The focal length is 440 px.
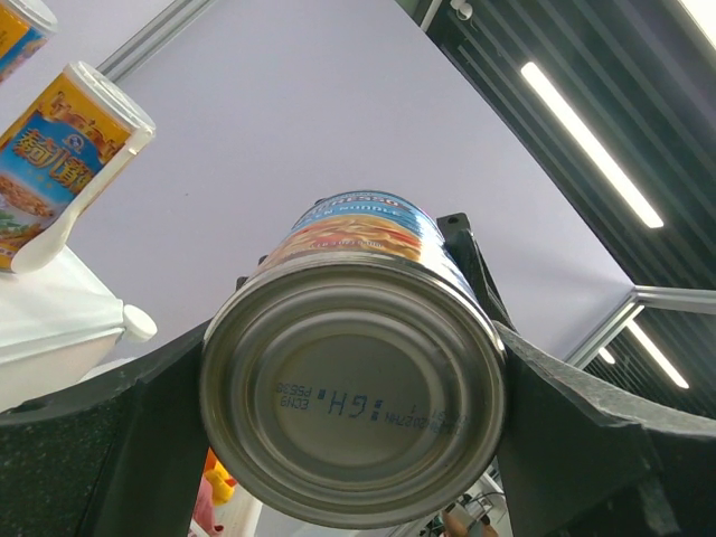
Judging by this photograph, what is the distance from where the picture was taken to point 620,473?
67mm

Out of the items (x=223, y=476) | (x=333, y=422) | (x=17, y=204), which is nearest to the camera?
(x=333, y=422)

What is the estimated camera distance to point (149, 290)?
2.721 ft

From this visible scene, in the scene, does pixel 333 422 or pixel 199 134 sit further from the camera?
pixel 199 134

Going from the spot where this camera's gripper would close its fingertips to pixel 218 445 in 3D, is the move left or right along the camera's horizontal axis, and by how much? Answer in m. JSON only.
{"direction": "left", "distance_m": 0.034}

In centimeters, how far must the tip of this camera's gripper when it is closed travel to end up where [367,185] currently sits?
73.9

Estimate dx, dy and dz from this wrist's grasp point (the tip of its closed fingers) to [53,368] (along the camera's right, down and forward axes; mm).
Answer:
(-211, 47, 151)

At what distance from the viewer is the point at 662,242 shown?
8.332ft

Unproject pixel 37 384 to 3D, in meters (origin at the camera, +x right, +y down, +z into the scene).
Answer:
(-0.228, 0.077, 0.302)

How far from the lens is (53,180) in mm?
286

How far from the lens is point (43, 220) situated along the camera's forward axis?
0.294 m

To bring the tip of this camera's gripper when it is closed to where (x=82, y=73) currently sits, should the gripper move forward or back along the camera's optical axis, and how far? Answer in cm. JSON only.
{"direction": "forward", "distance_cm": 13.3}

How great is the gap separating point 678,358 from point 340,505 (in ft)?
11.862

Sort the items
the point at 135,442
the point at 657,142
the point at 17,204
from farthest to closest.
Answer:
1. the point at 657,142
2. the point at 17,204
3. the point at 135,442

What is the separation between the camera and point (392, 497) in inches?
4.58

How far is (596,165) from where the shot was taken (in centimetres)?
239.4

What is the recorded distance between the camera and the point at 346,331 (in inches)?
4.10

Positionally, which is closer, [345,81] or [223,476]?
[223,476]

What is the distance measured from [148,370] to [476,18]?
8.963ft

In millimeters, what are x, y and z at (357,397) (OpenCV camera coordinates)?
(-1, 31, 109)

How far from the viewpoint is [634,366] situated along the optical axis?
3134mm

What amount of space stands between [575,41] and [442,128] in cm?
163.1

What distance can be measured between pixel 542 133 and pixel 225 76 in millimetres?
2312

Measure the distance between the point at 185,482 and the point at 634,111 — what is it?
98.64 inches

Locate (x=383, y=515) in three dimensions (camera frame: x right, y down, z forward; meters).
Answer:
(0.006, 0.066, 0.118)

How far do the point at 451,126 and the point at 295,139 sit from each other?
311 mm
